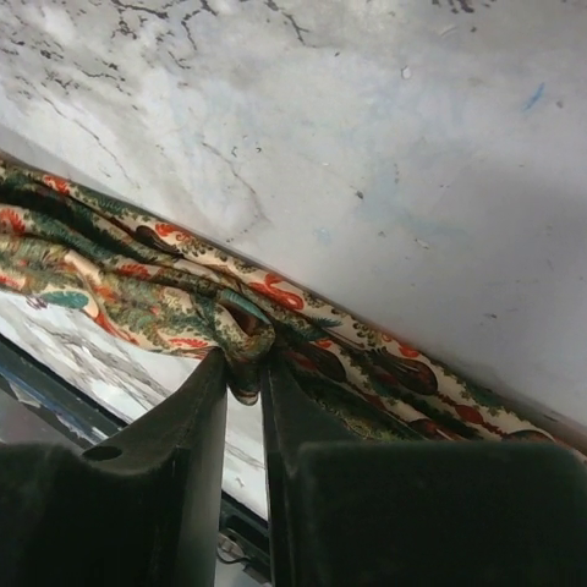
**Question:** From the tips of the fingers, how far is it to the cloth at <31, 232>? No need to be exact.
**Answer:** 0.07 m in a straight line.

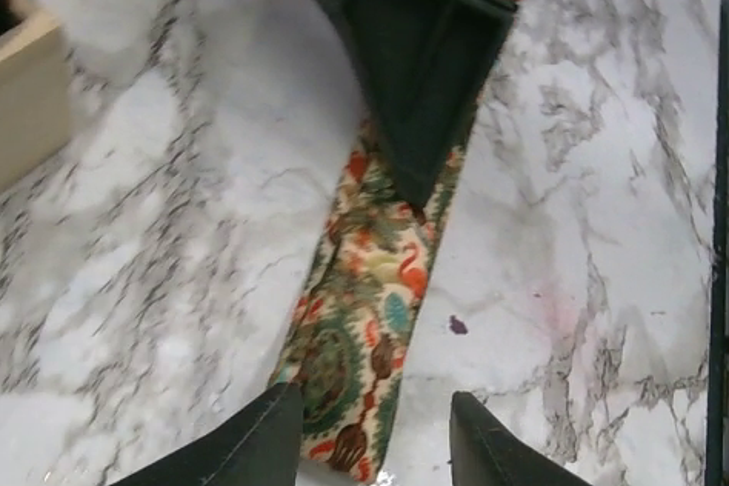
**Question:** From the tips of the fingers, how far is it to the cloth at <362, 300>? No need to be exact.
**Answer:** 0.07 m in a straight line.

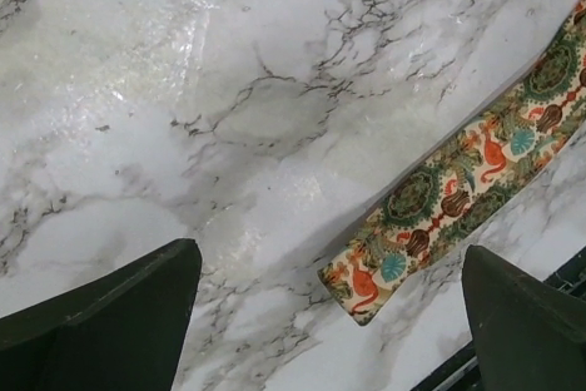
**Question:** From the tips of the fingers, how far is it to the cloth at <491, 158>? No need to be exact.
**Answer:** 0.16 m in a straight line.

